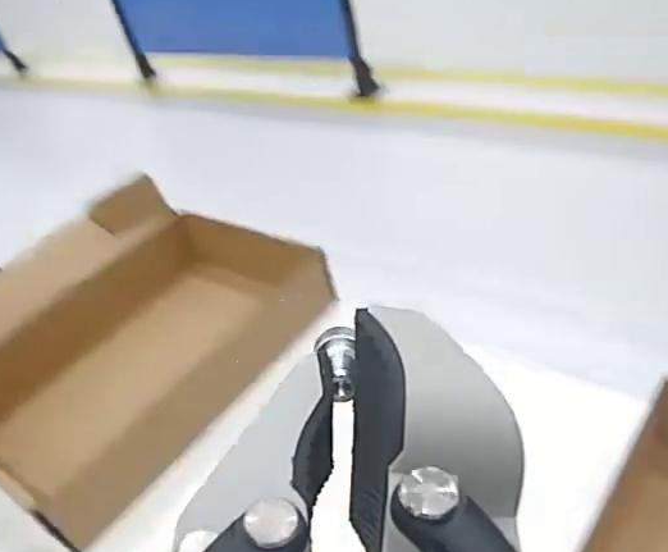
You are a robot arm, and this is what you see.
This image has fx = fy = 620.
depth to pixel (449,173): 1.697 meters
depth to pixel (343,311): 0.572 meters
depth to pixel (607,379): 1.089 meters
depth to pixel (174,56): 2.636 meters
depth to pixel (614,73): 1.684 meters
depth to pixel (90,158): 2.336 meters
